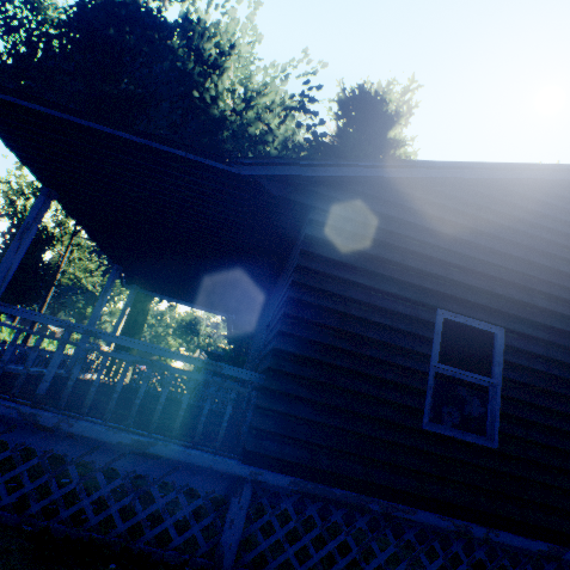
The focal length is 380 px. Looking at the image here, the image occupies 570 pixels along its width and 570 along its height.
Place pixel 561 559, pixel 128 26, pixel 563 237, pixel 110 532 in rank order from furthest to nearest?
pixel 128 26 → pixel 563 237 → pixel 561 559 → pixel 110 532

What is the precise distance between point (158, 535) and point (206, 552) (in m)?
0.70

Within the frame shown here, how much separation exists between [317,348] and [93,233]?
736 cm

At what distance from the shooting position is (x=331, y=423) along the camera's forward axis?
4775 mm

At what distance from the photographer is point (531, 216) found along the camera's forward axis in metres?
5.97

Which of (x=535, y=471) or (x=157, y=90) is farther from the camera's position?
(x=157, y=90)

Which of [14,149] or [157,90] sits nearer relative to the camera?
[14,149]

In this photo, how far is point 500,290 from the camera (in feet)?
18.2

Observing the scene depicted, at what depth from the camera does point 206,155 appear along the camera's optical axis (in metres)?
4.85

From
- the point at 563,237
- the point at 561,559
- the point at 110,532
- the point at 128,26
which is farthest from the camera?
the point at 128,26

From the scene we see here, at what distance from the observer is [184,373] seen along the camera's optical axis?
4752 millimetres

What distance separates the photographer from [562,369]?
5.37 meters

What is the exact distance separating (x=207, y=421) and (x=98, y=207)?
5.35 meters

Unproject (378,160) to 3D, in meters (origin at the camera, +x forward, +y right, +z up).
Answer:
(5.12, 1.29, 1.72)

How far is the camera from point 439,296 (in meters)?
5.39

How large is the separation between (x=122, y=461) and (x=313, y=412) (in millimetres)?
2217

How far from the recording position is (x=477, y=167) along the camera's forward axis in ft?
17.6

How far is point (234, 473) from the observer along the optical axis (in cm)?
440

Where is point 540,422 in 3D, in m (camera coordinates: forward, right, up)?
(5.14, 3.44, -1.82)

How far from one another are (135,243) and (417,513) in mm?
8112

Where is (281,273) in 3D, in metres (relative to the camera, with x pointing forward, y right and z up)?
(8.74, -0.06, 0.30)

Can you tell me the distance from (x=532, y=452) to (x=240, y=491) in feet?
12.3
